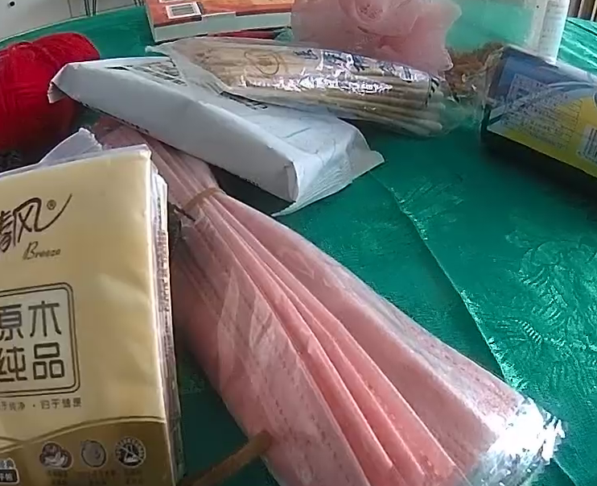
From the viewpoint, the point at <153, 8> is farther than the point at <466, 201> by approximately 16.8 centimetres.
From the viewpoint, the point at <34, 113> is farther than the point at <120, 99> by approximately 3.1 centimetres.
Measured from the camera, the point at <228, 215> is 13.0 centimetres away.
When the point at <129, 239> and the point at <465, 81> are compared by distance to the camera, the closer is the point at <129, 239>.
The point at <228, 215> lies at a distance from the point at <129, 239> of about 4.4 centimetres.
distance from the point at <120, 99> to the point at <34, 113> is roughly 6.1 centimetres
